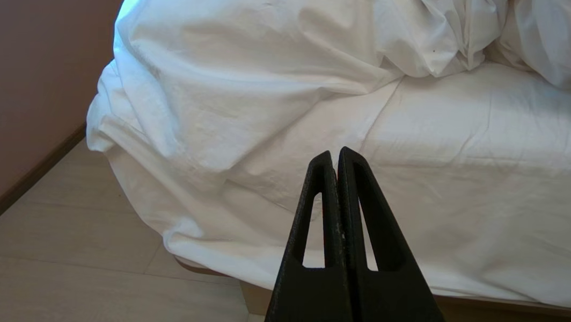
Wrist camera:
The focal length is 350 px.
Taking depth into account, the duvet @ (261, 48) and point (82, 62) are 51.6 in apart.
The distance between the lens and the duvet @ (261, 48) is 15.7 in.
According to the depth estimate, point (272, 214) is 19.4 in from the camera.
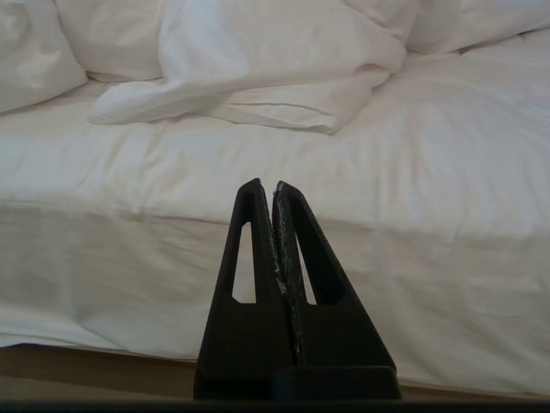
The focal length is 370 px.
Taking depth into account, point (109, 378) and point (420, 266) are 25.4 in apart.
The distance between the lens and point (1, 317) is 19.1 in.
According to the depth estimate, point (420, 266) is 14.8 in from the camera.
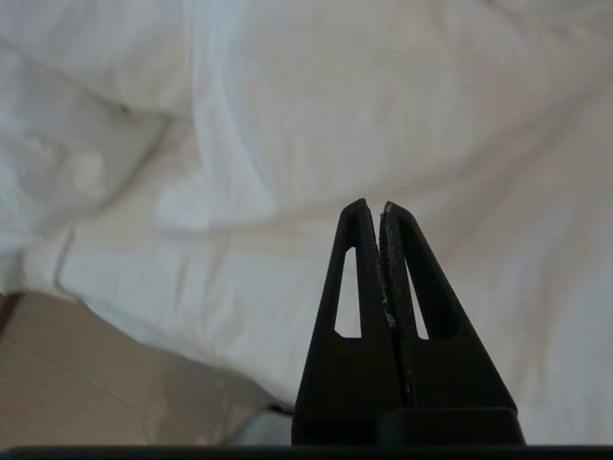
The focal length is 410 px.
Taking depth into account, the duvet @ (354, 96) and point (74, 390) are 55.4 in apart.
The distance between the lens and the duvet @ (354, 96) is 11.3 in.
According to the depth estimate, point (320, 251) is 14.0 in from the camera.
